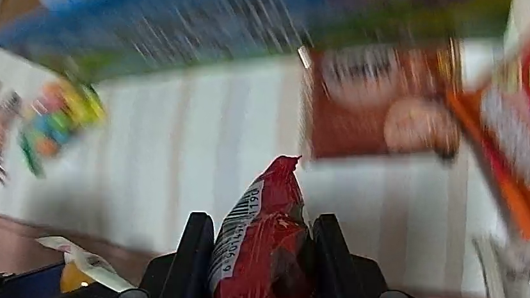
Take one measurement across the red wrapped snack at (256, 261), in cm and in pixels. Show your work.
True size ≈ 2.7 cm
Edges: (209, 270), (309, 253)
Apparent size = √((309 - 209)² + (270 - 253)²) = 101 px
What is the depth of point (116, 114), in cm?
26.8
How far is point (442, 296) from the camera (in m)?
0.153
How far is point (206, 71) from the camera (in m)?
0.241
